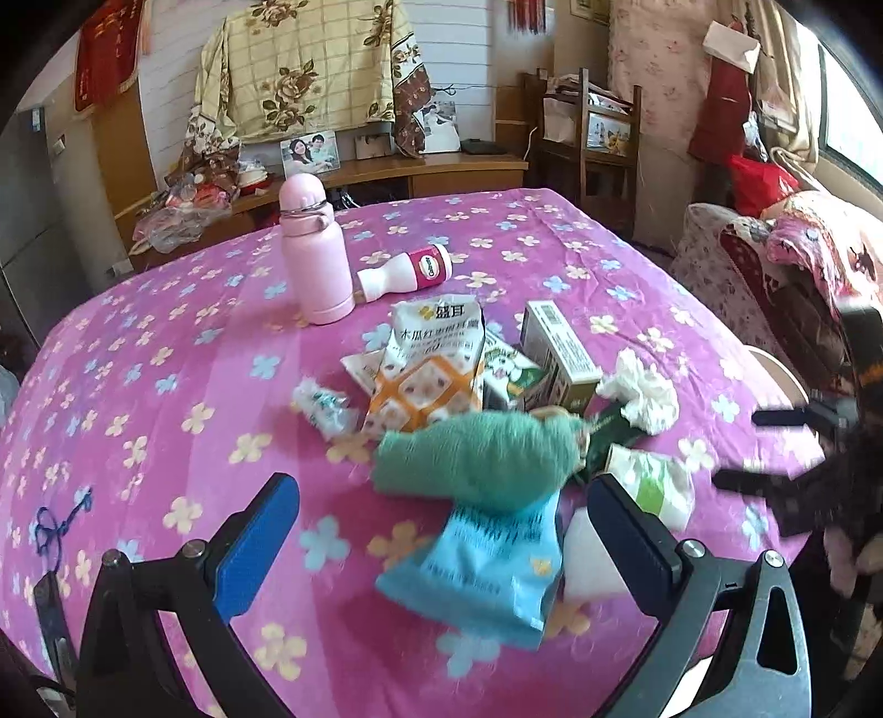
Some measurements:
(1) To line the pink flask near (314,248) up vertically with the teal knitted roll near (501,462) in the picture, must the pink flask slide to the right?
Options: no | yes
Solution: yes
(2) Which way should a wrist camera swing, right or left, to re-center its view from the pink flask to the teal knitted roll?
Options: left | right
Solution: right
(3) If y counts upward from the bottom of the image, does max(y of the blue packet near (485,579), y of the teal knitted roll) equal the y of the blue packet near (485,579)?
Options: yes | no
Solution: no
(4) If the camera's near clipping plane were pushed steadily outward, which of the pink flask or the blue packet near (485,579) would get clipped first?
Options: the pink flask | the blue packet
Solution: the blue packet
